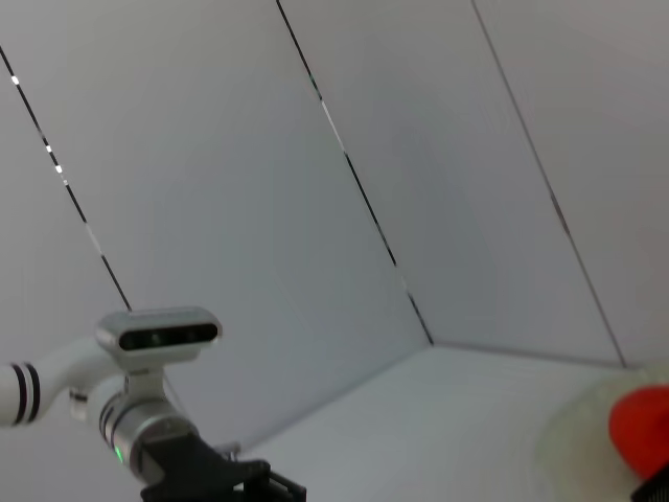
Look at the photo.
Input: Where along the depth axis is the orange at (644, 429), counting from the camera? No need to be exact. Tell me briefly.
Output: The camera is 18 inches from the orange at (644, 429).
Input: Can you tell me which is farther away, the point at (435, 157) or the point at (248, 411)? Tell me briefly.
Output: It would be the point at (248, 411).
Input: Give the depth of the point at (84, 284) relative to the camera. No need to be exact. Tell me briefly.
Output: Roughly 35 inches from the viewpoint.
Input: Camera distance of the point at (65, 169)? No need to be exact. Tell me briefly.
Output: About 34 inches from the camera.
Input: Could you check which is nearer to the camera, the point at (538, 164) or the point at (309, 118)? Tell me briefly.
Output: I'd say the point at (538, 164).
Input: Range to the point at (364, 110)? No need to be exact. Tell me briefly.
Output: 36 inches from the camera.
